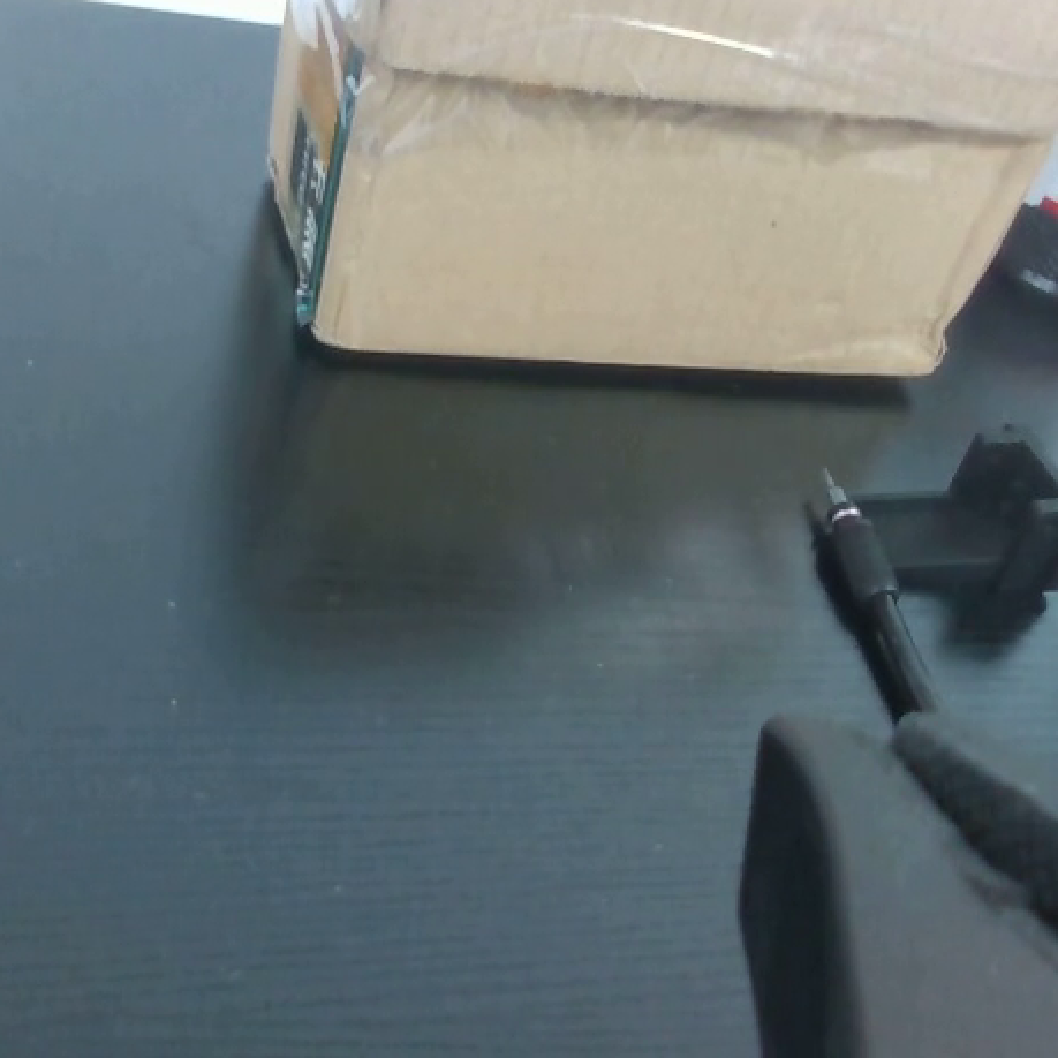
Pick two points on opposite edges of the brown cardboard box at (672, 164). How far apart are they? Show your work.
True span ~ 22.8 cm
Endpoints: (268, 164), (1043, 164)
Span in the image = 1043 - 268 = 775 px
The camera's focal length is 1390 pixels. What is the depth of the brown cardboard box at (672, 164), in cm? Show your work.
Distance = focal length * true span / span in the image = 1390 * 22.8 / 775 = 40.9 cm
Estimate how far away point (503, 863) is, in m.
0.28
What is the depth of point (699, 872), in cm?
28.3
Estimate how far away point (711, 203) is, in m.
0.39
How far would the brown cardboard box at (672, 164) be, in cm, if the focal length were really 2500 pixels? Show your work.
Distance = focal length * true span / span in the image = 2500 * 22.8 / 775 = 73.5 cm
